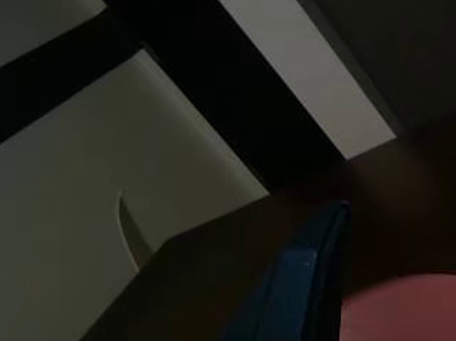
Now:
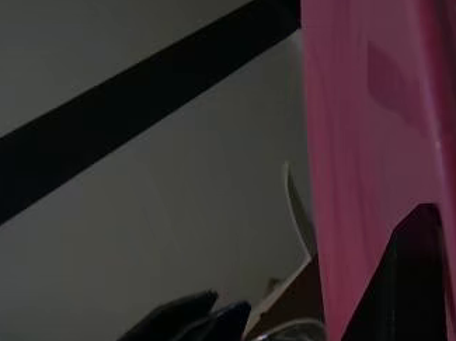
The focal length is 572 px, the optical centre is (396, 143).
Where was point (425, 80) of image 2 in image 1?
moved
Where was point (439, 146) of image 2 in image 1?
moved
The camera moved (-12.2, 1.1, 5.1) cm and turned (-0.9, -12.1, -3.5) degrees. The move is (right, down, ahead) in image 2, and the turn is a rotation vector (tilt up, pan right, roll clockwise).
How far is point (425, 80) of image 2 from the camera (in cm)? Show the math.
Match in image 1: it moved, so can't triangulate
Depth ≈ 7.4 cm
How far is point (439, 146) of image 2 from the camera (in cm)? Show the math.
Match in image 1: it moved, so can't triangulate
Depth ≈ 7.4 cm
